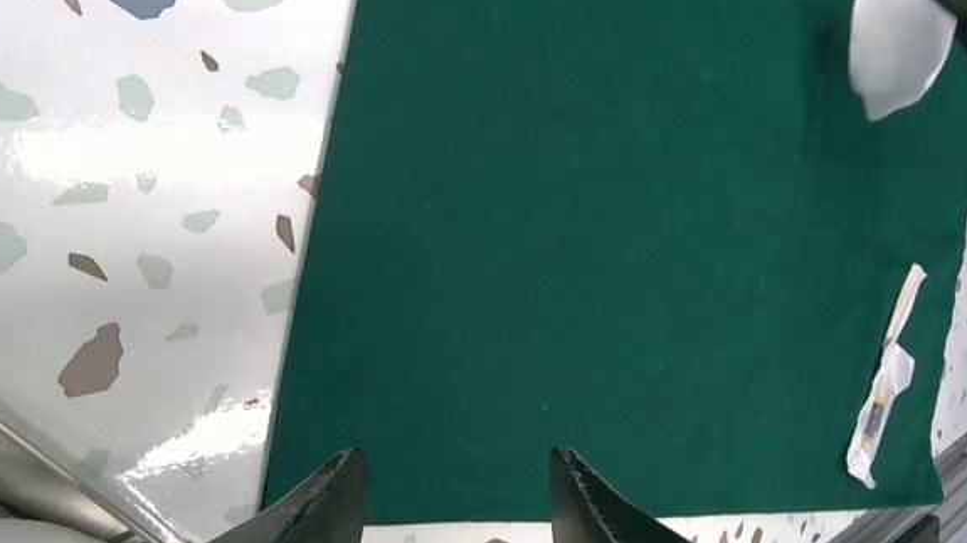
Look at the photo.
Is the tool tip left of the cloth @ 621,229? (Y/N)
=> Y.
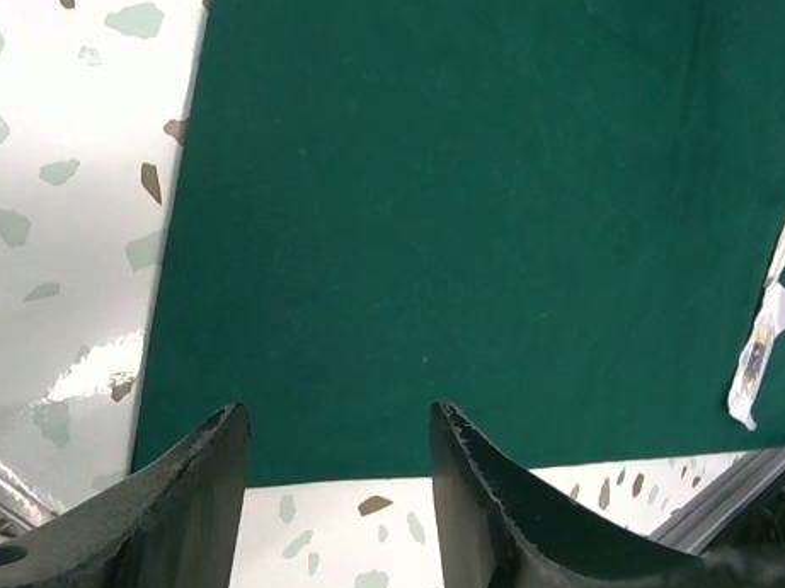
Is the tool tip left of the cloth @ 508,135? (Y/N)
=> Y.
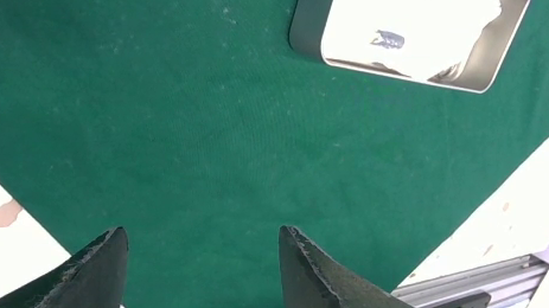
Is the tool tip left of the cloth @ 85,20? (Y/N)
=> N.
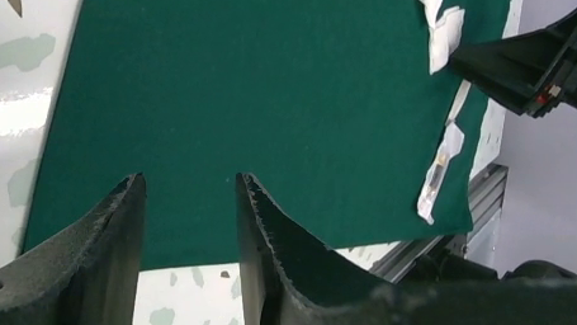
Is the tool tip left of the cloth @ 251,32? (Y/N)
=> Y.
